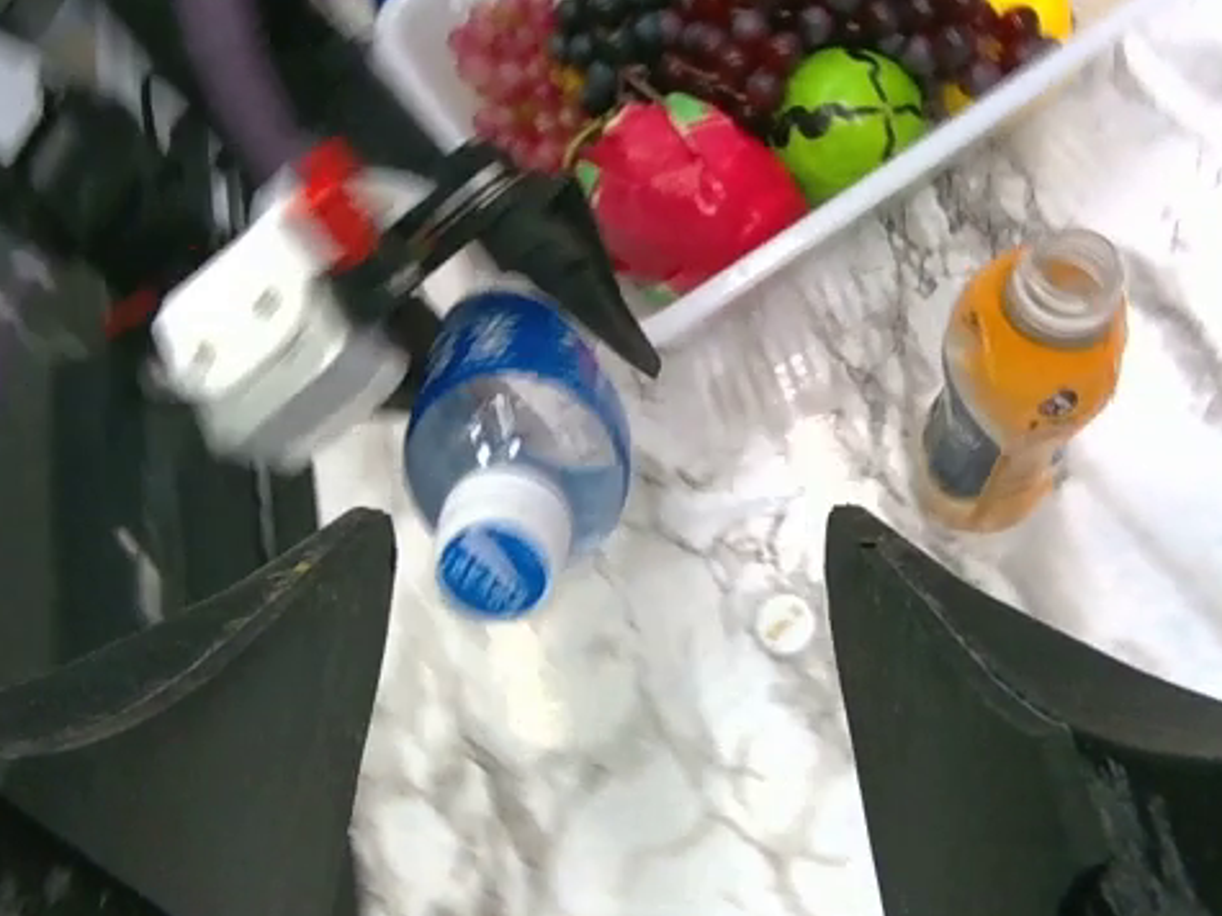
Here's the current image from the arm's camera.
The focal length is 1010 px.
Which should a helper touch first if told to work through the objects from left to right in this photo, the white cap at x=505, y=521 or the bottle at x=1038, y=328?
Answer: The white cap.
Which would a vertical shutter slit moving right-to-left across the frame expose last, the bottle at x=1038, y=328 or the white cap at x=505, y=521?
Answer: The white cap.
